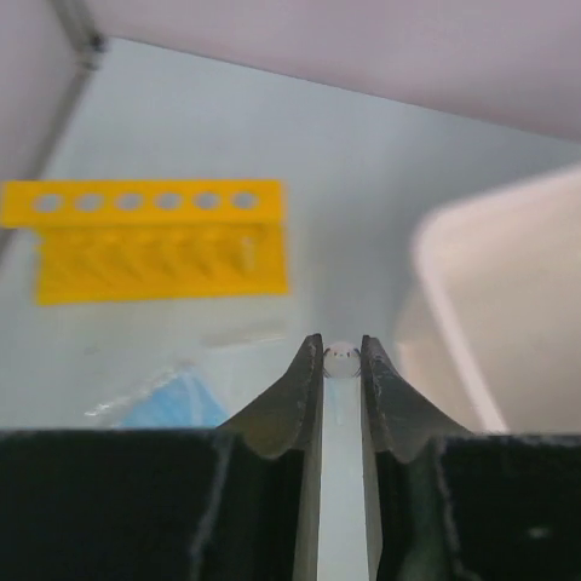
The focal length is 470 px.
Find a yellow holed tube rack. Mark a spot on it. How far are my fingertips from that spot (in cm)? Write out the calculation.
Where the fingertips would meet: at (344, 350), depth ≈ 14.9 cm
Yellow holed tube rack: at (150, 239), depth ≈ 45.8 cm
Forward = object depth − fingertip depth = 45.8 − 14.9 = 30.9 cm
Right of the fingertips ≈ -19.2 cm
Down from the fingertips ≈ -7.1 cm
Straight-line distance = √(forward² + right² + down²) = √(30.9² + (-19.2)² + (-7.1)²) = 37.1 cm
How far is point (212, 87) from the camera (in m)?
0.56
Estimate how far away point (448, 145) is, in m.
0.58
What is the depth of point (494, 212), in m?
0.36
